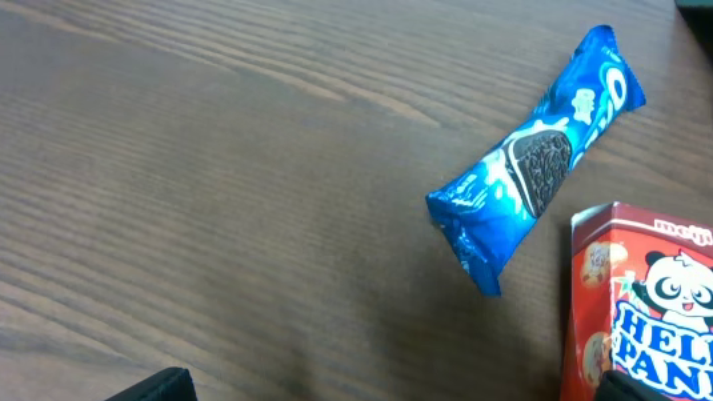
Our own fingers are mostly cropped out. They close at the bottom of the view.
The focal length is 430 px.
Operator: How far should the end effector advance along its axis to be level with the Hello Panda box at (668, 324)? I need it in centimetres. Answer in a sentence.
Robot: For the fingertips to be even with the Hello Panda box at (668, 324), the arm must advance 6 cm.
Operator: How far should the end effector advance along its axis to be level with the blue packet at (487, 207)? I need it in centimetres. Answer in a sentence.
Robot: For the fingertips to be even with the blue packet at (487, 207), the arm must advance 10 cm.
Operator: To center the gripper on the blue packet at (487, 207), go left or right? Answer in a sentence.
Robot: Relative to my fingers, the blue packet at (487, 207) is on my right.
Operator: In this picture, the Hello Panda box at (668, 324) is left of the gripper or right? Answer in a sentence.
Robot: Measured against the claw, the Hello Panda box at (668, 324) lies right.
